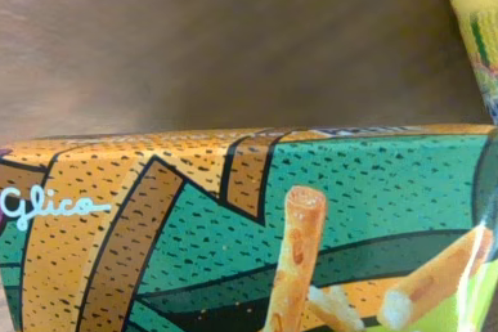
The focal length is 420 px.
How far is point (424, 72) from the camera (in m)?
0.137
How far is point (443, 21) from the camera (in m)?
0.132
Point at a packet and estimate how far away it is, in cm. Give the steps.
Position in the image: (249, 268)
Opposite edges: (4, 289), (493, 289)
Apparent size = 493 - 4 = 489 px
Real size ≈ 7.5 cm
Distance from the camera = focal length × real size / apparent size = 420 × 7.5 / 489 = 6.4 cm
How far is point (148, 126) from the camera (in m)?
0.145
